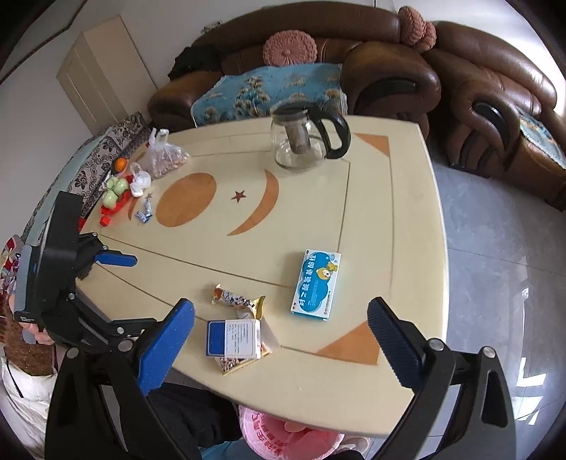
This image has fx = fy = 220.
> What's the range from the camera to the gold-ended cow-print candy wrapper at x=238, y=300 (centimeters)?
34 centimeters
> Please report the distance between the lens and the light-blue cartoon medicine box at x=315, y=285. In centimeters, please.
33 centimeters
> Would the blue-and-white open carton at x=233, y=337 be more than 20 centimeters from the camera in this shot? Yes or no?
yes
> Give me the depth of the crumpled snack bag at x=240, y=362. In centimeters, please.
29 centimeters
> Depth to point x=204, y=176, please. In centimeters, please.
58 centimeters
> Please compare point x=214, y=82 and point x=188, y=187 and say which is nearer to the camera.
point x=188, y=187
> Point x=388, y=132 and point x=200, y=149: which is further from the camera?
point x=200, y=149
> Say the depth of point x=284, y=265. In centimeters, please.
39 centimeters
